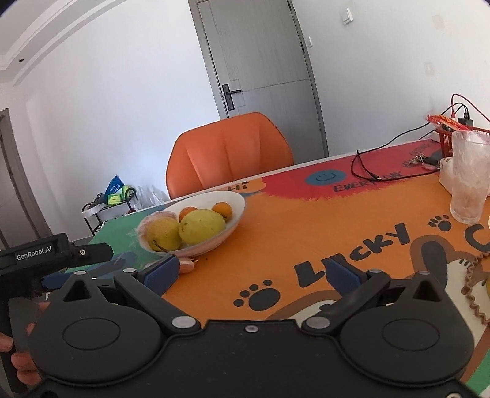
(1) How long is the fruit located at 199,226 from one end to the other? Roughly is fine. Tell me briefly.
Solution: Somewhere around 7 cm.
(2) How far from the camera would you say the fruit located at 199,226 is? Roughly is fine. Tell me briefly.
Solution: About 32 cm.
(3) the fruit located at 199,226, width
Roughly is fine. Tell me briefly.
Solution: I'd estimate 5 cm.
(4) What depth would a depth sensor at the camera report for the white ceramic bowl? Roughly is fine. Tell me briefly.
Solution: It's about 47 cm away.
